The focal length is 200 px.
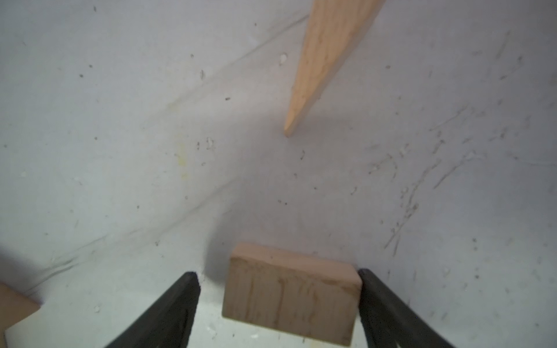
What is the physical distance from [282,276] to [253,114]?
0.076 m

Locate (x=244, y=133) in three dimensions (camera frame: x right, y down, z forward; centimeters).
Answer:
(-1.6, -1.9, 10.3)

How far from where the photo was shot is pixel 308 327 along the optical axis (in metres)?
0.091

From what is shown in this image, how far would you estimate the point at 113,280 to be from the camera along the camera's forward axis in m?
0.114

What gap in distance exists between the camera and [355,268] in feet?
0.333

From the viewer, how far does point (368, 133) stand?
0.098 m

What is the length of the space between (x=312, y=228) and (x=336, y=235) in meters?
0.013

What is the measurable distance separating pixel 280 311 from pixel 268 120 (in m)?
0.087

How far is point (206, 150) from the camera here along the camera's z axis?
0.346 feet

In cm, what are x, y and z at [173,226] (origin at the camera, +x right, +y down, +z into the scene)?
(-5.7, 2.9, 11.0)

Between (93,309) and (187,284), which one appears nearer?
(187,284)

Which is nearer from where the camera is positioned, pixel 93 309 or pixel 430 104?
pixel 430 104

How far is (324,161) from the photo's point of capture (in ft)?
0.330

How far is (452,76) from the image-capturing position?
0.305 feet

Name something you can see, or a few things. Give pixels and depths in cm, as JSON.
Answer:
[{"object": "tan block", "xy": [289, 297], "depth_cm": 9.2}, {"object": "tan wedge", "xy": [325, 54], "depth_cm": 8.9}]

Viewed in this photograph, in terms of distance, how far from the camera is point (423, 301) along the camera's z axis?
0.101m

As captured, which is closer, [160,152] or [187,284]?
[187,284]

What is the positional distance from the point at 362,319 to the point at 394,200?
55mm
